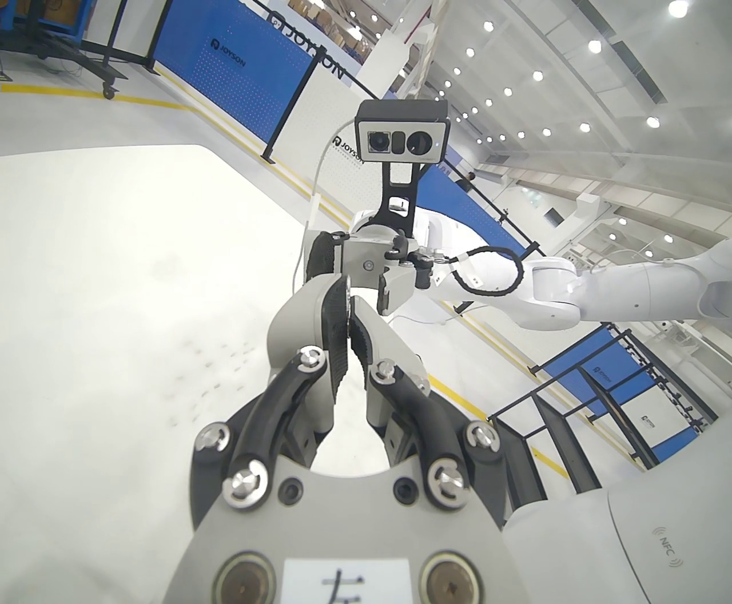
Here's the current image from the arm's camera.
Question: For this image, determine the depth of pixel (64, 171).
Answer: 30.9 cm

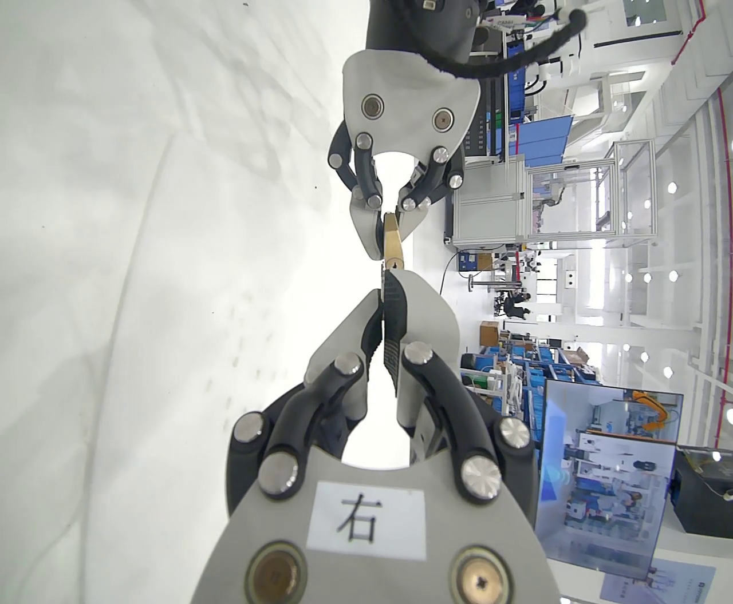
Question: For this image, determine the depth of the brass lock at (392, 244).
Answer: 17.2 cm

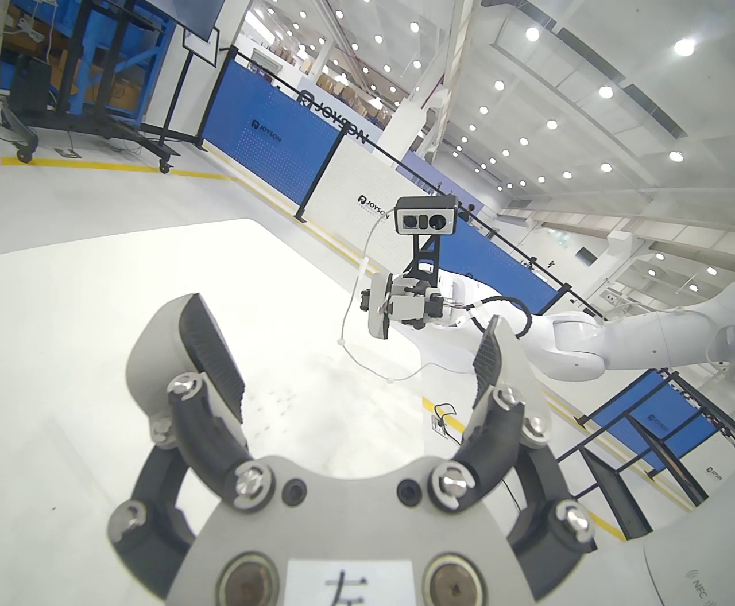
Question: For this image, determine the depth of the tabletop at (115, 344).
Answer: 28.2 cm

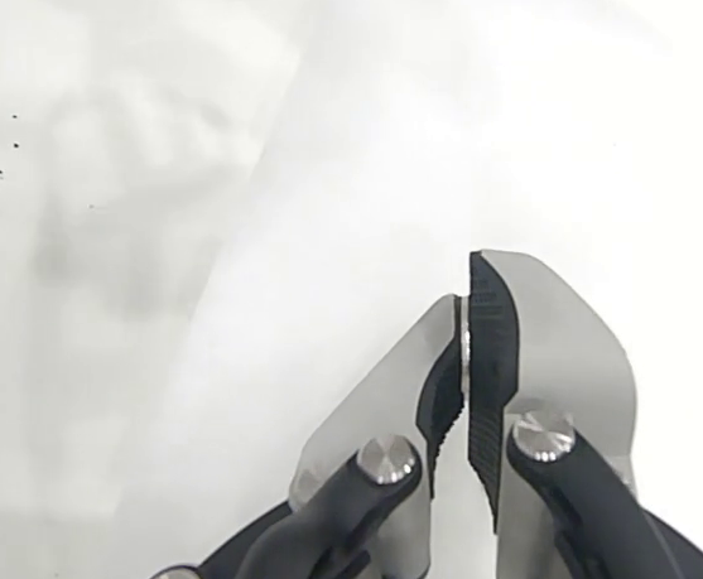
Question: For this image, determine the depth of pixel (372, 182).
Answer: 20.7 cm

